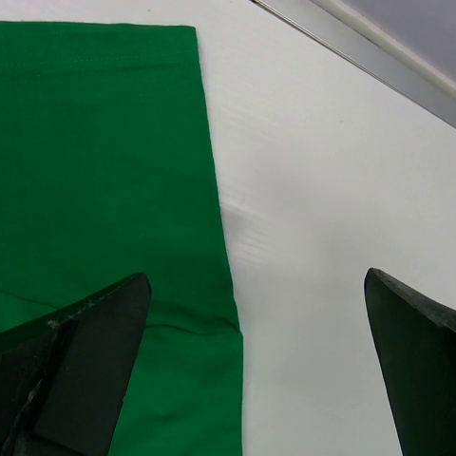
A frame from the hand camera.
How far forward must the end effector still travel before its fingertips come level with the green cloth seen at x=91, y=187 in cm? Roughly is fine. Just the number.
7

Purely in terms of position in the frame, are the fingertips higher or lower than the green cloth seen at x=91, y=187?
lower

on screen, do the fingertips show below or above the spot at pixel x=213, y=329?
above

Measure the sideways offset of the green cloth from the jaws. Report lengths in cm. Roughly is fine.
9 left

